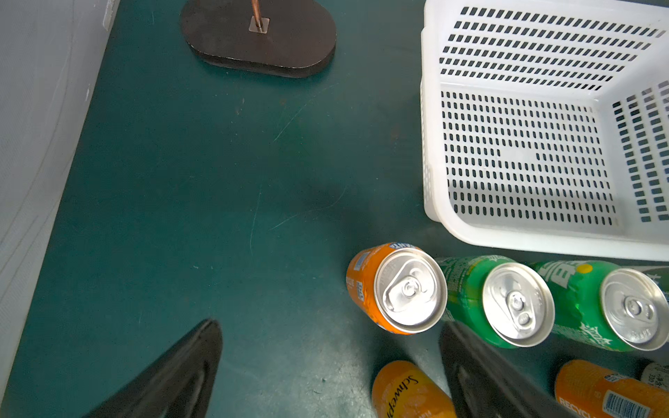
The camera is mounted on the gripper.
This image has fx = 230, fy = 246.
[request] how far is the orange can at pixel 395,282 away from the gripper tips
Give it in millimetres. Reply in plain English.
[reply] The fingertips are 87 millimetres from the orange can at pixel 395,282.
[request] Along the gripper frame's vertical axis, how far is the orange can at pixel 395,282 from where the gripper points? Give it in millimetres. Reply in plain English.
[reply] In the gripper's frame, the vertical correction needed to align with the orange can at pixel 395,282 is 36 millimetres down.
